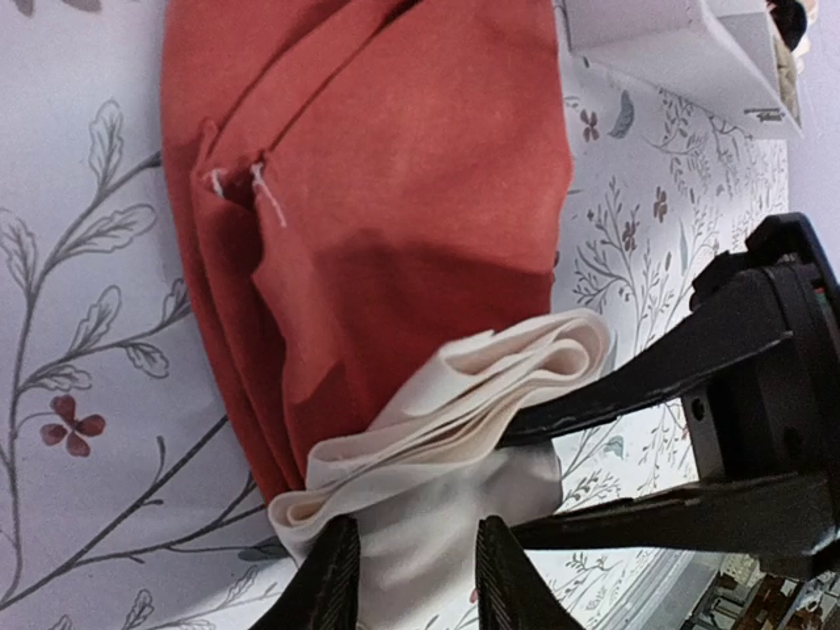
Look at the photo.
1. Tell me whether the jaws would still fall short of the red fabric at pixel (391, 235) once pushed 40 millimetres along their axis. Reply YES or NO.
NO.
2. What move in the plane normal to the approach direction makes the tool tip face the red fabric at pixel (391, 235) head-on, in millimeters? No need to be exact. Count right and up as positive.
(-6, 61)
